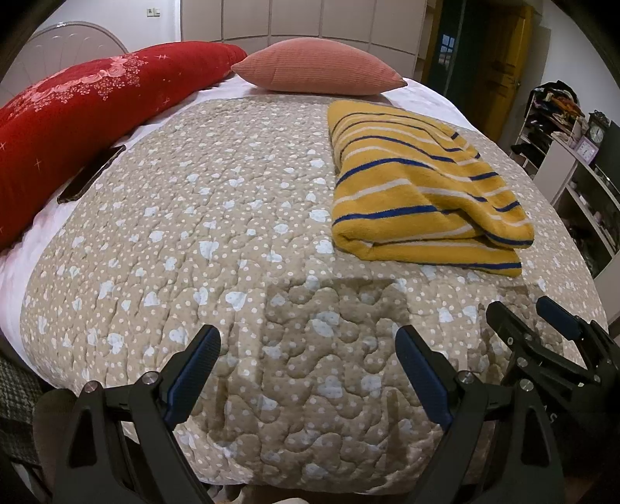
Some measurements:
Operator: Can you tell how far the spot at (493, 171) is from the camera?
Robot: Somewhere near 18 centimetres.
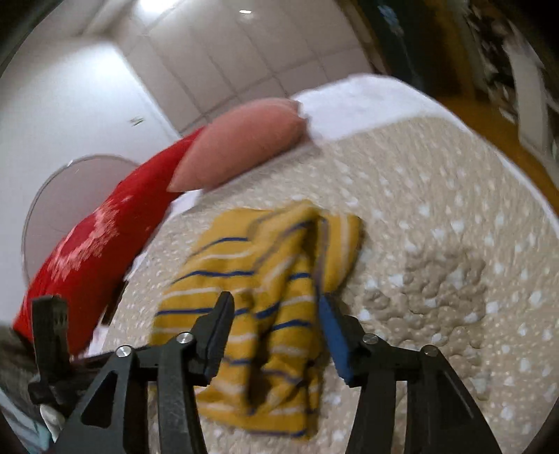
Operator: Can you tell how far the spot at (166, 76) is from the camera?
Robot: Somewhere near 152 centimetres.
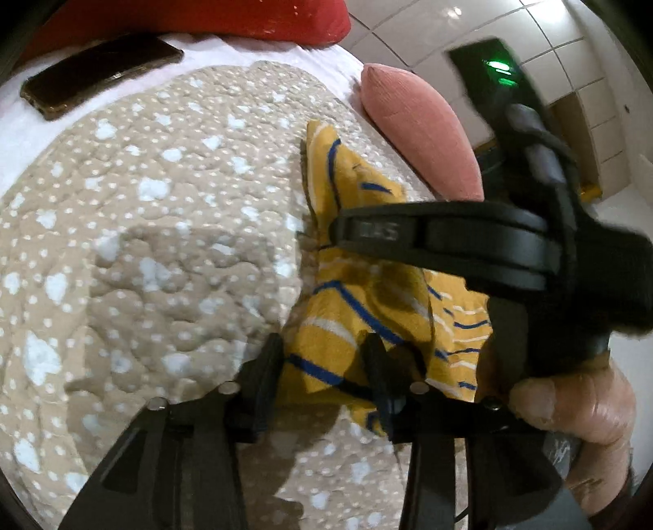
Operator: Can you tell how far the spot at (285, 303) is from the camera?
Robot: Somewhere near 13 centimetres.
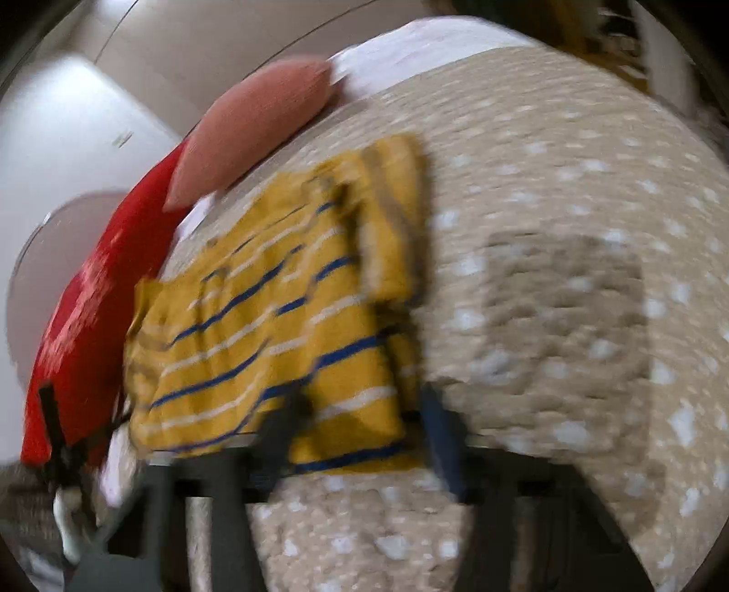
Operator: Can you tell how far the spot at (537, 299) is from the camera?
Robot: Somewhere near 11 centimetres.
